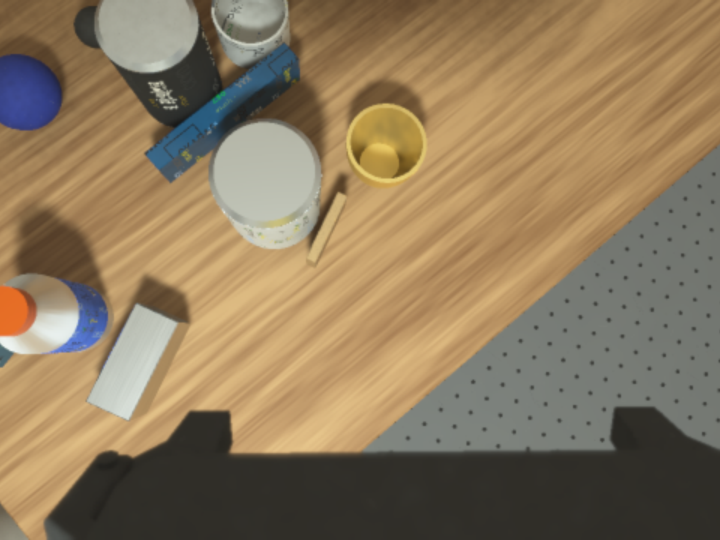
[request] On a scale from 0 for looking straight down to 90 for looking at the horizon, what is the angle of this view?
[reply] 7 degrees
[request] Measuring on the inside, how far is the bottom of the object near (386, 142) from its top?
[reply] 2.2 inches
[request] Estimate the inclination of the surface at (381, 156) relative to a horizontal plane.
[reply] 0 degrees
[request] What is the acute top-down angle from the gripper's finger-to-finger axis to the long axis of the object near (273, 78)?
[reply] 41 degrees
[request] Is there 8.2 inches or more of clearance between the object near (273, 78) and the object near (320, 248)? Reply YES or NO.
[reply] NO
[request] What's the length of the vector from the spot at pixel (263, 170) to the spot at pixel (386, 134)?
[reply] 5.7 inches
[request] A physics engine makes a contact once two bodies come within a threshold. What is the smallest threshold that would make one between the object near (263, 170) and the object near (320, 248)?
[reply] 0.3 inches
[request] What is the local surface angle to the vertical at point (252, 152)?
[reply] 90 degrees
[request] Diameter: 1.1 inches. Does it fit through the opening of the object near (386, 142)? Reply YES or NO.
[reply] YES
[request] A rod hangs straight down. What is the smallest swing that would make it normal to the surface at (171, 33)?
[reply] 0 degrees
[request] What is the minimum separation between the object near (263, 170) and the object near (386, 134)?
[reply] 1.0 inches
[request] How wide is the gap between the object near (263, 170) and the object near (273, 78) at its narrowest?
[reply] 1.2 inches
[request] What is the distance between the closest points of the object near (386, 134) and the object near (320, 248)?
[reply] 0.7 inches
